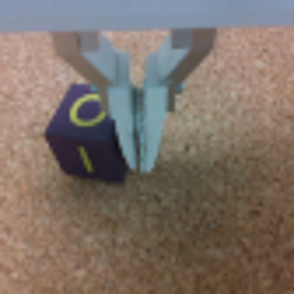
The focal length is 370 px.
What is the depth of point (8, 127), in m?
0.219
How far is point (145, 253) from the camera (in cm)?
16.6
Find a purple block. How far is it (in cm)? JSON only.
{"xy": [82, 138], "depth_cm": 15.8}
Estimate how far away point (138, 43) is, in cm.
25.7
